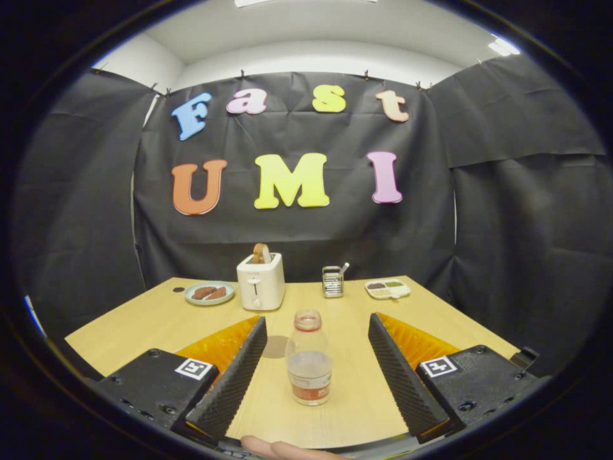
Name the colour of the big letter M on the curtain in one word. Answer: Yellow
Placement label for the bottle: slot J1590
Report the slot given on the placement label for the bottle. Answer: The bottle should go in slot J1590.
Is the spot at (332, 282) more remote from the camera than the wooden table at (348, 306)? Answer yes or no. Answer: Yes.
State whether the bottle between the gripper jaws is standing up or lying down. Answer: Standing upright
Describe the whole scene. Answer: Several breakfast-type items, including a toaster holding bread, a plate of brown food and a clear bottle, sit on a light wooden table. Colourful letters hang on a dark curtain behind it. Two black and orange gripper jaws reach in from the lower edge of the view.
